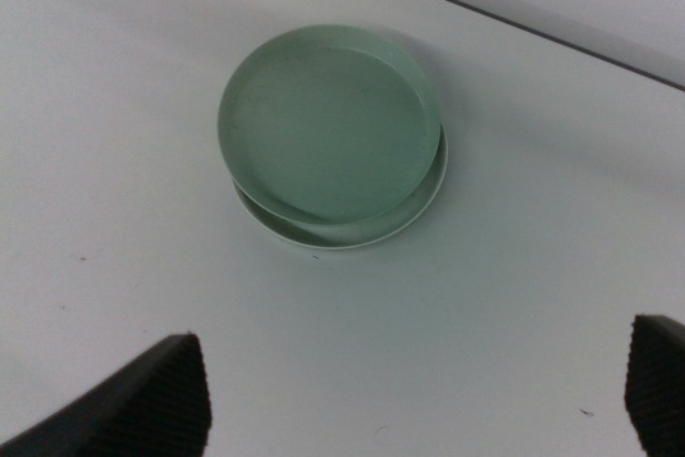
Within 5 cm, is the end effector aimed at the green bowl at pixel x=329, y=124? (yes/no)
no
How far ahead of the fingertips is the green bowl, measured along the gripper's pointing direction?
41.9 cm
